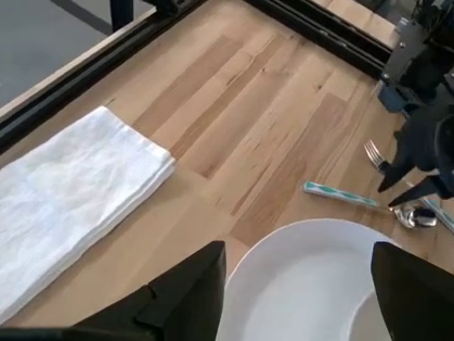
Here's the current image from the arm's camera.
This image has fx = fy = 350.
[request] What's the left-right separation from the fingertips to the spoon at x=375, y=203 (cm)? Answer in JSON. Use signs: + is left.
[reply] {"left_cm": -12.0}
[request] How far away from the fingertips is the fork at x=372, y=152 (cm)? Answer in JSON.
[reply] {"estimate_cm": 42.7}
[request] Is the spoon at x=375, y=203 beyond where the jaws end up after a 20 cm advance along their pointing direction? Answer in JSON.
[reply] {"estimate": true}
